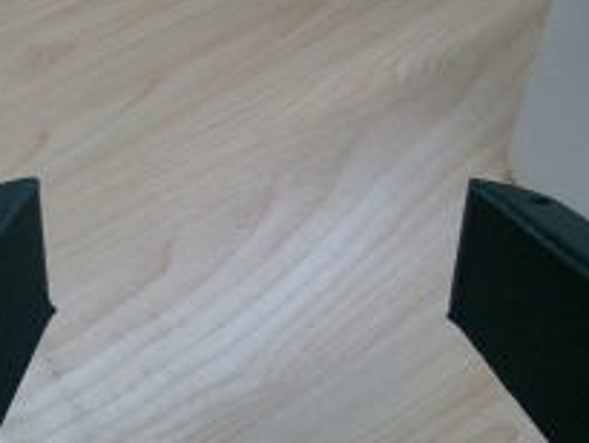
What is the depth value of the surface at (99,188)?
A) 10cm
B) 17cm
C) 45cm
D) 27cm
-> D
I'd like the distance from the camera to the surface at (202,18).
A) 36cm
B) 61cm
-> A
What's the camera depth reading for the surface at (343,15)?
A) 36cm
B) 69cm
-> A
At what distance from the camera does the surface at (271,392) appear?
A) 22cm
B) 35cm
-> A
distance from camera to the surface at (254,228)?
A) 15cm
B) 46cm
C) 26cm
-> C
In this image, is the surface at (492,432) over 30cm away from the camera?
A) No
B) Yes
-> A
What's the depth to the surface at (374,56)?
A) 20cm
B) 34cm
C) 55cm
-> B
